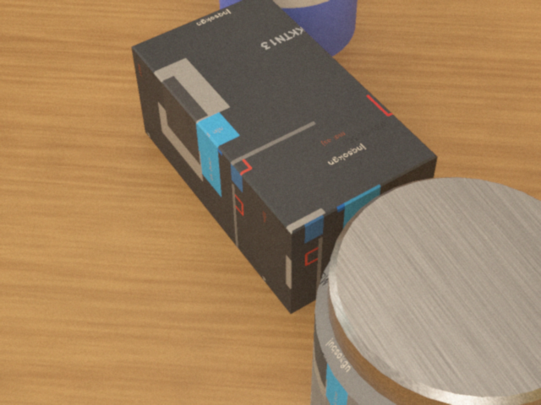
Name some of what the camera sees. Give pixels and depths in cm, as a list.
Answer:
- box (272, 137): 38.9 cm

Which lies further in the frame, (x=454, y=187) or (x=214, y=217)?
(x=214, y=217)

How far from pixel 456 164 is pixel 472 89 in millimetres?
55

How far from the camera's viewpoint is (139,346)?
1.286 ft

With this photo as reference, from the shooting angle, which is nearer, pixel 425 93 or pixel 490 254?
pixel 490 254

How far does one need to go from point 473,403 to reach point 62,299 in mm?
221

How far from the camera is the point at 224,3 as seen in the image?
49.6 centimetres

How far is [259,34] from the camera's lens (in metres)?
0.43

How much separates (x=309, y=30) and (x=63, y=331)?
7.90 inches

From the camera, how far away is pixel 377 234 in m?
0.27

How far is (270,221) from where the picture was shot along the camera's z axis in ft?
1.22

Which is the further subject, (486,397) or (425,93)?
(425,93)

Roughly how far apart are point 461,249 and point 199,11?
0.31 meters

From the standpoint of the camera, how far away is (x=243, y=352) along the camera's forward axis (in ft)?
1.28

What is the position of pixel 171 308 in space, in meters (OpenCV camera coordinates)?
(-0.043, 0.046, 0.404)

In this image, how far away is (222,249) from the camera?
42.4 centimetres

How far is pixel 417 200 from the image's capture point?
0.28m

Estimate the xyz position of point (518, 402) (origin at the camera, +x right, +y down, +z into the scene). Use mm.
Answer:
(64, 52, 240)
